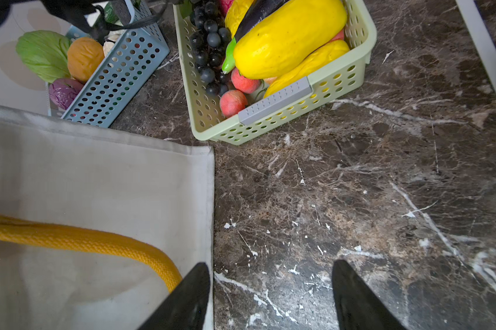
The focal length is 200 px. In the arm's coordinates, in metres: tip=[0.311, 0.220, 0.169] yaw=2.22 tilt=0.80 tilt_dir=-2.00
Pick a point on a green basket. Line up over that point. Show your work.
Green basket: pixel (295, 113)
Where the gripper would land: (327, 231)
Offset right in the picture ~ -0.029 m
Offset up in the picture ~ 0.137 m
Picture right, in the arm's axes = (cos(yaw), sin(yaw)) = (cos(2.22), sin(2.22)) = (-0.605, 0.797)
Picture up, in the arm's axes = (-sin(yaw), cos(yaw)) = (-0.797, -0.605)
Move = offset right * picture right + offset up * picture up = -0.029 * (-0.605, 0.797) + 0.137 * (-0.797, -0.605) = (-0.092, -0.106) m
Goal = tip + move = (0.311, 0.220) + (-0.092, -0.106) = (0.219, 0.114) m
Distance to move = sqrt((-0.092)**2 + (-0.106)**2) = 0.140 m
Lined up already (within 0.02 m)? 0.140 >= 0.02, so no
